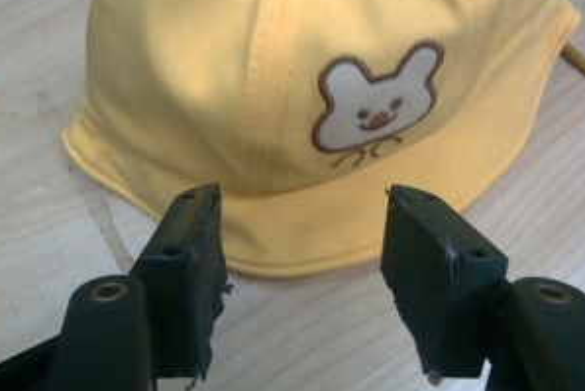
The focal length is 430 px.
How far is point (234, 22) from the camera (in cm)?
13.1
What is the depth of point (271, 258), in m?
0.183
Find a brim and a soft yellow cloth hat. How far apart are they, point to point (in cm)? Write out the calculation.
Brim: pixel (303, 230), depth ≈ 18.2 cm
Soft yellow cloth hat: pixel (307, 87), depth ≈ 13.1 cm
Gap in the image plane ≈ 4.7 cm
Depth gap = 18.2 − 13.1 = 5.1 cm
Distance = √(gap in the image plane² + depth gap²) = √(4.7² + 5.1²) = 6.9 cm
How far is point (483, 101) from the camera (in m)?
0.198
